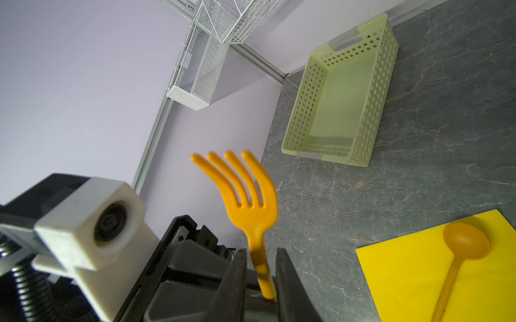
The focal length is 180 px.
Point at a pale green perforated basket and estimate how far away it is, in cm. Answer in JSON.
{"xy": [336, 115], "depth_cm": 48.3}
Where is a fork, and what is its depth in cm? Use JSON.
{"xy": [253, 216], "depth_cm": 7.8}
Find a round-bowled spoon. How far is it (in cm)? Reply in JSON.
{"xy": [466, 242], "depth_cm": 23.2}
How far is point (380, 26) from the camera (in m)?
0.38
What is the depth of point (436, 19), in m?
0.35
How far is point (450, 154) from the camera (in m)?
0.28
